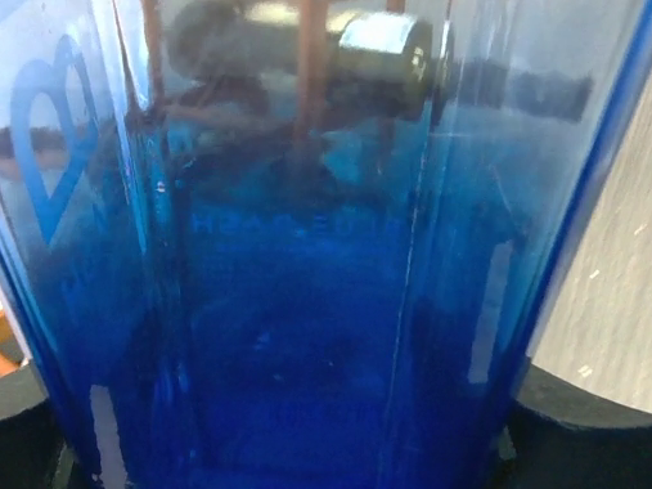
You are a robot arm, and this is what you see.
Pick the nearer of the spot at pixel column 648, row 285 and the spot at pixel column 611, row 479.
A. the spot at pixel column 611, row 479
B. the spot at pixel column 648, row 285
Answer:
A
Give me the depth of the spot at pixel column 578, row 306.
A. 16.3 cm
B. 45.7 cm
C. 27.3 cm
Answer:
B
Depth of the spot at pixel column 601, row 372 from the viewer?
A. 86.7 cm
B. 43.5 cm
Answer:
B
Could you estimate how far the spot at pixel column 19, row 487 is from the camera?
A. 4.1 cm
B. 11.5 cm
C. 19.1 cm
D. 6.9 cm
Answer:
D
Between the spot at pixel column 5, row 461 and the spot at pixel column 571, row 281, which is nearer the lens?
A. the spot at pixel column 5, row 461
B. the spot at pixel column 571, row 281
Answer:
A
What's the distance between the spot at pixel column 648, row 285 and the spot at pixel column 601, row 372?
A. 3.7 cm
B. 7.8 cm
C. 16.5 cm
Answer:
B
